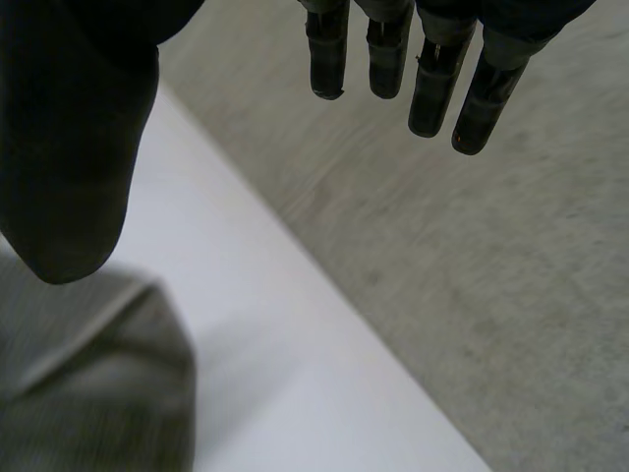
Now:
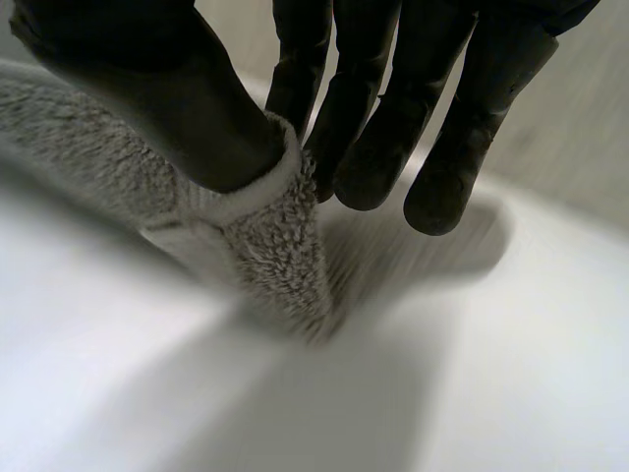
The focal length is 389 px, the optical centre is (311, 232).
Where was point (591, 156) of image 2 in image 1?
[413, 308]
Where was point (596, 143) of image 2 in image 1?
[419, 300]
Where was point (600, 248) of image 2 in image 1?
[384, 381]
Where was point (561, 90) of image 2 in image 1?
[411, 253]
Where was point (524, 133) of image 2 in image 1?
[379, 270]
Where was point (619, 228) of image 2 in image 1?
[413, 365]
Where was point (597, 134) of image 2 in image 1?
[422, 294]
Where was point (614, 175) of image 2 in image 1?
[422, 327]
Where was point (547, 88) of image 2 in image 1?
[404, 247]
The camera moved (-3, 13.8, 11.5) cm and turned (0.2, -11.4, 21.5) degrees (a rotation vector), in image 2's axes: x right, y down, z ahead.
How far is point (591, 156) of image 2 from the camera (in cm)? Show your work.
Same point in image 1: (413, 308)
Lens distortion: small
Without the rotation = (413, 308) rotated by (-0.2, 11.4, -21.5) degrees = (523, 254)
Parallax in y = 254 - 156 = 98 px
Pixels from centre = 254 - 232 = 22 px
Depth = (focal length · move down - pixels from centre · move ahead) / parallax = (389 · 13.8 - 22 · 11.5) / 98 = (5368.2 - 253) / 98 = 5115.2 / 98 = 52.2 cm
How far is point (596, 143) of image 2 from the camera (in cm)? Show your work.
Same point in image 1: (419, 300)
Lens distortion: small
Without the rotation = (419, 300) rotated by (-0.2, 11.4, -21.5) degrees = (527, 244)
Parallax in y = 244 - 143 = 101 px
Pixels from centre = 244 - 232 = 12 px
Depth = (focal length · move down - pixels from centre · move ahead) / parallax = (389 · 13.8 - 12 · 11.5) / 101 = (5368.2 - 138) / 101 = 5230.2 / 101 = 51.8 cm
